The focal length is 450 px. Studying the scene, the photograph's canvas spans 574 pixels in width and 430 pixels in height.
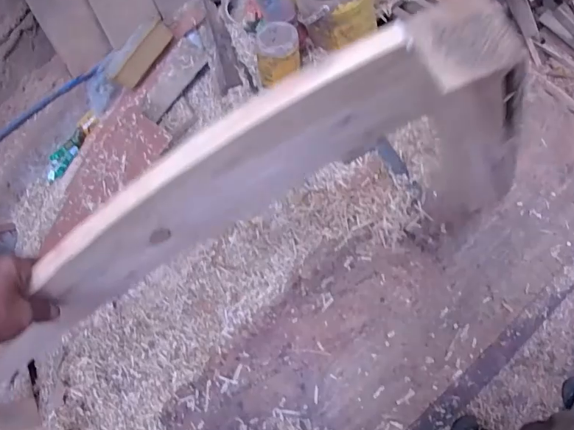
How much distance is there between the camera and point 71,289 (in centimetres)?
46.5

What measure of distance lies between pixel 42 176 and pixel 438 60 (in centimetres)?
118.8

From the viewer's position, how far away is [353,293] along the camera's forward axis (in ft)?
2.660

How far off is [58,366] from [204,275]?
43.8cm

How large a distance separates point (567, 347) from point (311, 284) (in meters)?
0.961

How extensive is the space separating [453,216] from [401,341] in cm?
24.7

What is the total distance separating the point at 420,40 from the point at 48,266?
0.404 m

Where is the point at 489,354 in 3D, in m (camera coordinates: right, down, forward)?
(0.503, 0.348, 1.013)

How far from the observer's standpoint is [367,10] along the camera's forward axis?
88.3 centimetres

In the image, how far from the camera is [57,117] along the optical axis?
3.721ft

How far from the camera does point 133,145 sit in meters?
0.962

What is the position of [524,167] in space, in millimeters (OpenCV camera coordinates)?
(439, -100, 766)

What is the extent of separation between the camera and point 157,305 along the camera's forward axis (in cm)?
98.4

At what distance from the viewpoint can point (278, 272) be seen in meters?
0.891

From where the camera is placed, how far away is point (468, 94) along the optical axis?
305 mm

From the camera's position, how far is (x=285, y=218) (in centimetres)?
91.0

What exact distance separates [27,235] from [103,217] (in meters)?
0.956

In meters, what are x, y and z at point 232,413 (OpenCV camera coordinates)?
(-0.119, 0.377, 0.816)
